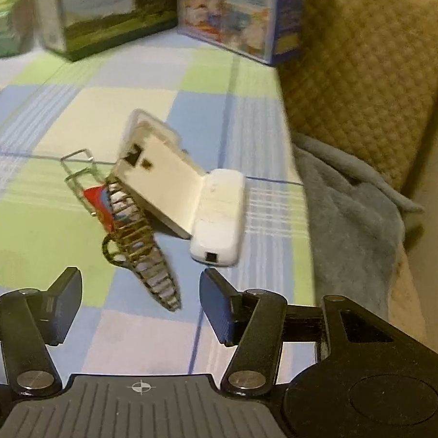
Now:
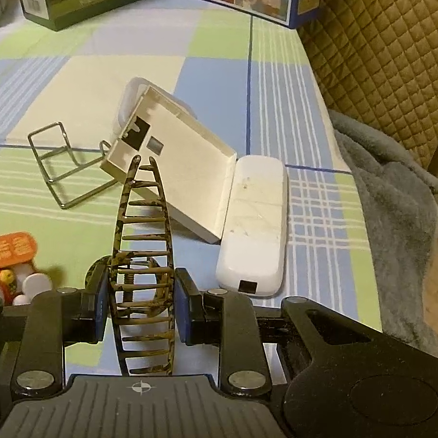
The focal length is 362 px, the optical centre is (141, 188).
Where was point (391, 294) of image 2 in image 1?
[357, 298]
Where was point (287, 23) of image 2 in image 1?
[266, 61]
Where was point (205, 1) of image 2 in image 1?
[198, 40]
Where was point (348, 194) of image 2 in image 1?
[296, 199]
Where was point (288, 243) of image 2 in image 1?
[243, 231]
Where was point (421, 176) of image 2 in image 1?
[390, 196]
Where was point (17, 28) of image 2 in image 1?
[37, 57]
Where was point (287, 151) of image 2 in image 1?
[251, 167]
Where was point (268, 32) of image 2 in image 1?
[248, 70]
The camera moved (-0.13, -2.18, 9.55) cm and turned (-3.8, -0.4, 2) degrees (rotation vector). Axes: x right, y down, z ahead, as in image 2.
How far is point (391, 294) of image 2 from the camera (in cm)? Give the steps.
Same point in image 1: (357, 298)
Lens distortion: too large to triangulate
Depth ≈ 44.9 cm
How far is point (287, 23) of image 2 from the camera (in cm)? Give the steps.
Same point in image 1: (266, 61)
Lens distortion: too large to triangulate
Depth ≈ 45.0 cm
